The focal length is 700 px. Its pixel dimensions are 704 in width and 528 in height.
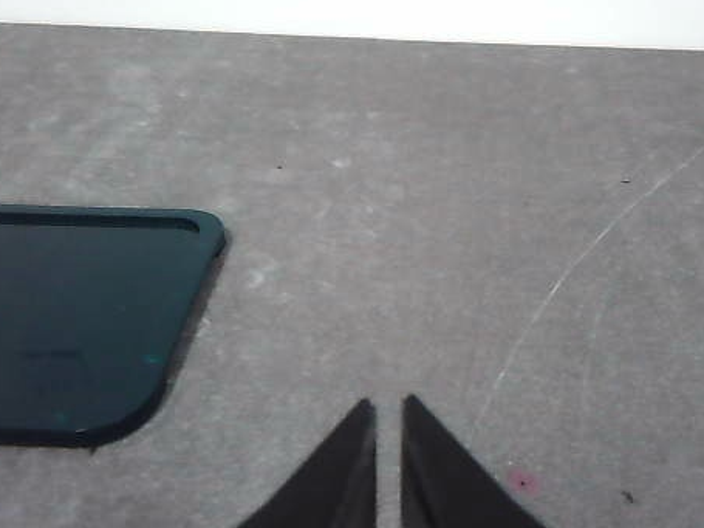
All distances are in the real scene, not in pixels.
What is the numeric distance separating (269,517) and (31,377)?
0.240m

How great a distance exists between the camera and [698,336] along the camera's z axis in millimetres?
319

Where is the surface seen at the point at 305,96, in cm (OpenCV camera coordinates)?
(-3.7, -13.5, 56.2)

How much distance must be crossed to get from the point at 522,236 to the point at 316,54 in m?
0.339

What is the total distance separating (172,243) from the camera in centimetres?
37.4

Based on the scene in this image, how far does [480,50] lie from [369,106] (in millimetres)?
182

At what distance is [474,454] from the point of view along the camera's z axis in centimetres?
26.3

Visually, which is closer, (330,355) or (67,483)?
(67,483)

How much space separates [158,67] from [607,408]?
1.578 ft

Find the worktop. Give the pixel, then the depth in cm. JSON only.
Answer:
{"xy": [528, 194], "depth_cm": 43.0}

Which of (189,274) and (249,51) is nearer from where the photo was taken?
(189,274)

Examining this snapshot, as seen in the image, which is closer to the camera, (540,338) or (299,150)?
(540,338)

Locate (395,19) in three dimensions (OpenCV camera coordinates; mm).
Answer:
(42, -238, 674)

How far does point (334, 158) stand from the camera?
0.469m

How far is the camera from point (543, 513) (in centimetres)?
24.2

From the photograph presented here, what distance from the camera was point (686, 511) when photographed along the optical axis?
0.793ft

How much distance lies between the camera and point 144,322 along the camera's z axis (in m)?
0.319

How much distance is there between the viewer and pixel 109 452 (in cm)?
26.5
